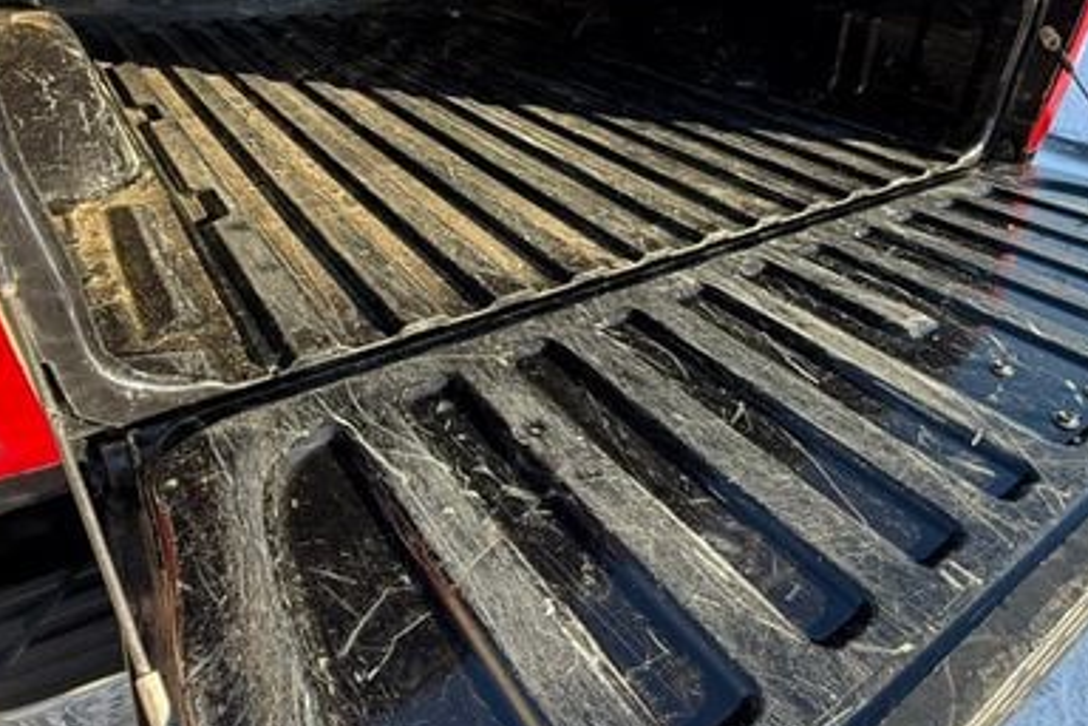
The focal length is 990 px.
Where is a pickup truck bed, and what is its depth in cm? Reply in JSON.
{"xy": [389, 171], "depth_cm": 173.0}
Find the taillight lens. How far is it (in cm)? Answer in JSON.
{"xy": [1078, 41], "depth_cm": 178.5}
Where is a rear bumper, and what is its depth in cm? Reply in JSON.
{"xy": [7, 648], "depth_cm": 102.9}
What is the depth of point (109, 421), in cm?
107.3
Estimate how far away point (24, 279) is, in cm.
100.5
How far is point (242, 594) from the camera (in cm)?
93.9
